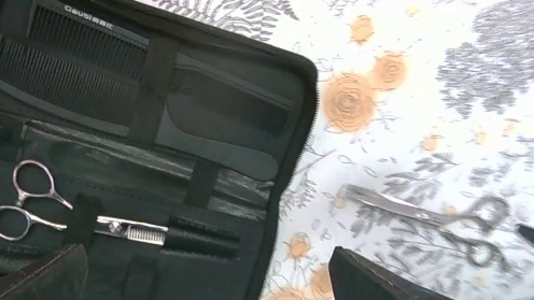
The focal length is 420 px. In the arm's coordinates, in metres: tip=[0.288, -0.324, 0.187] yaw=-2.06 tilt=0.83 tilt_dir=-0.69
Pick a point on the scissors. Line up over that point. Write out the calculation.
Scissors: pixel (138, 231)
Going straight down, the gripper lands at: (163, 216)
Gap right in the image ≈ -0.018 m
Gap up in the image ≈ -0.011 m
Image right, in the arm's axes = (cos(yaw), sin(yaw)) = (cos(-2.06), sin(-2.06)) = (-0.470, -0.883)
Image up, in the arm's axes = (-sin(yaw), cos(yaw)) = (0.883, -0.470)
Move = gap right × image right + gap up × image up = -0.018 × (-0.470, -0.883) + (-0.011) × (0.883, -0.470) = (-0.001, 0.021) m
New position = tip + move = (0.288, -0.324) + (-0.001, 0.021) = (0.287, -0.303) m
Distance to move = √((-0.001)² + 0.021²) = 0.021 m
Lined up already (within 0.02 m)? 0.021 ≥ 0.02, so no
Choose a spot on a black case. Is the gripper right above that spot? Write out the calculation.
Black case: pixel (97, 79)
Going straight down, the gripper lands at: (163, 216)
Gap right in the image ≈ -0.044 m
Gap up in the image ≈ 0.092 m
Image right, in the arm's axes = (cos(yaw), sin(yaw)) = (cos(-2.06), sin(-2.06)) = (-0.470, -0.883)
Image up, in the arm's axes = (-sin(yaw), cos(yaw)) = (0.883, -0.470)
Move = gap right × image right + gap up × image up = -0.044 × (-0.470, -0.883) + 0.092 × (0.883, -0.470) = (0.102, -0.004) m
New position = tip + move = (0.288, -0.324) + (0.102, -0.004) = (0.390, -0.328) m
Distance to move = √(0.102² + (-0.004)²) = 0.102 m
Lined up (within 0.02 m)? 0.102 ≥ 0.02, so no
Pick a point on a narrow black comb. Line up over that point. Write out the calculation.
Narrow black comb: pixel (68, 30)
Going straight down, the gripper lands at: (163, 216)
Gap right in the image ≈ -0.062 m
Gap up in the image ≈ 0.121 m
Image right, in the arm's axes = (cos(yaw), sin(yaw)) = (cos(-2.06), sin(-2.06)) = (-0.470, -0.883)
Image up, in the arm's axes = (-sin(yaw), cos(yaw)) = (0.883, -0.470)
Move = gap right × image right + gap up × image up = -0.062 × (-0.470, -0.883) + 0.121 × (0.883, -0.470) = (0.136, -0.002) m
New position = tip + move = (0.288, -0.324) + (0.136, -0.002) = (0.424, -0.326) m
Distance to move = √(0.136² + (-0.002)²) = 0.136 m
Lined up already (within 0.02 m)? 0.136 ≥ 0.02, so no
